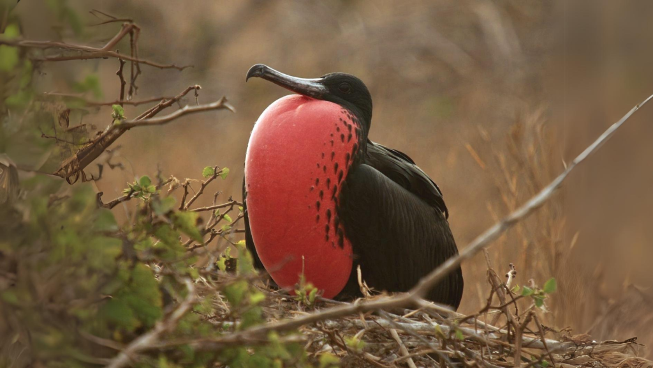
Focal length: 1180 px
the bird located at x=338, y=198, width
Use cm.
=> 28
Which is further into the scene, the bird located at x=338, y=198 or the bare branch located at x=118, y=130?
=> bird
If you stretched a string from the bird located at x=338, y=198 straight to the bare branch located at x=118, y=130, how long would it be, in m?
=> 0.44
